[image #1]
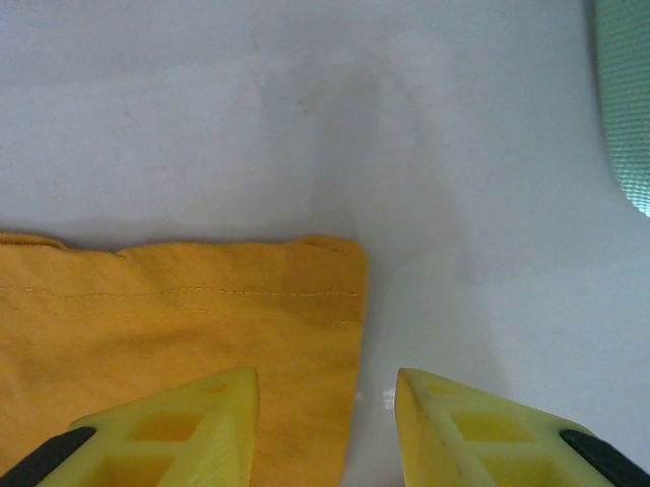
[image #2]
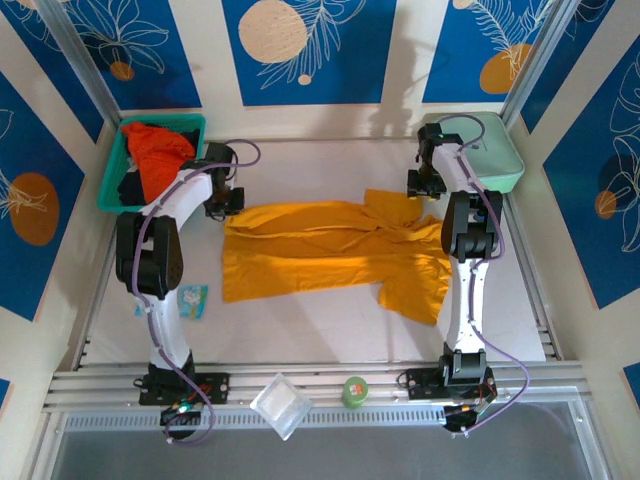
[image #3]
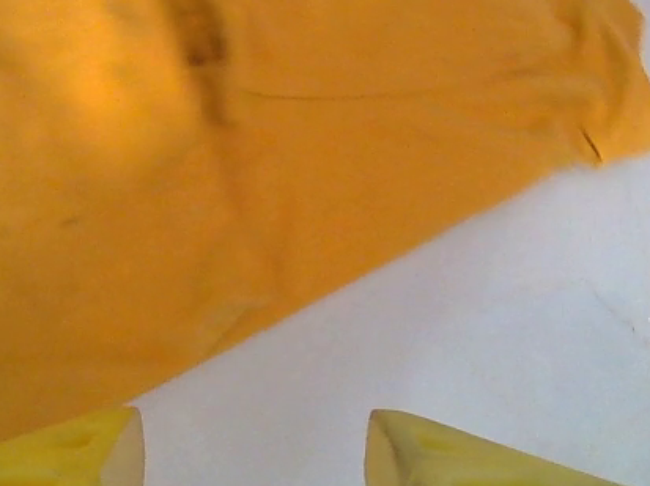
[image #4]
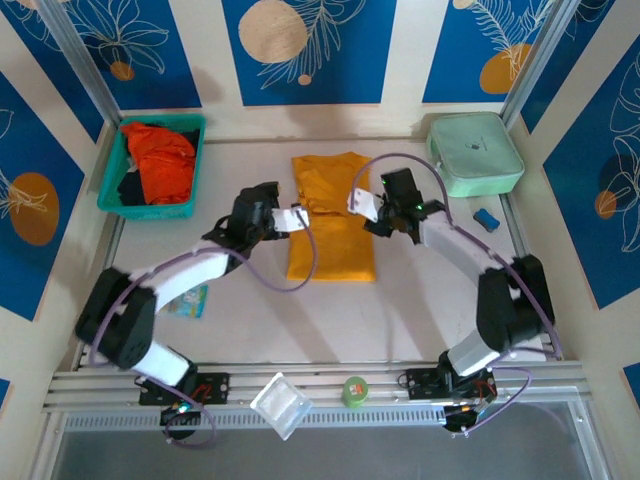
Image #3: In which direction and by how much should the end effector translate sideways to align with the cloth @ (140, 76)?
Maybe 1.5 inches left.
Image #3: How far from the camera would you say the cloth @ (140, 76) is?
8.0 inches, roughly.
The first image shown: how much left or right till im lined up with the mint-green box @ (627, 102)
About 2.6 inches right.
